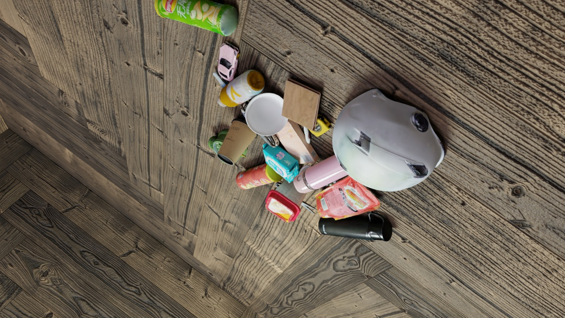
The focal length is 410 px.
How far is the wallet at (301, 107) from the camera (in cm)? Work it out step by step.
Opposite edges: (288, 79), (312, 129)
True span across the line of sight ≈ 14.3 cm
Span in pixels = √((312 − 288)² + (129 − 79)²) = 55 px
Depth = focal length × true span / span in pixels = 410 × 14.3 / 55 = 106.6 cm
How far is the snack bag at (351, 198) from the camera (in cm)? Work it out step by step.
Opposite edges: (317, 210), (374, 194)
True span across the line of sight ≈ 17.8 cm
Span in pixels = √((374 − 317)² + (210 − 194)²) = 59 px
Depth = focal length × true span / span in pixels = 410 × 17.8 / 59 = 123.7 cm
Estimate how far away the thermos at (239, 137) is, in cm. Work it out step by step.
Opposite edges: (245, 120), (218, 157)
True span across the line of sight ≈ 14.2 cm
Span in pixels = √((245 − 218)² + (157 − 120)²) = 46 px
Depth = focal length × true span / span in pixels = 410 × 14.2 / 46 = 126.6 cm
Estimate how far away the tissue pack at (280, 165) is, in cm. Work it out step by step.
Opposite edges: (262, 145), (298, 173)
True span across the line of sight ≈ 14.1 cm
Span in pixels = √((298 − 262)² + (173 − 145)²) = 46 px
Depth = focal length × true span / span in pixels = 410 × 14.1 / 46 = 125.7 cm
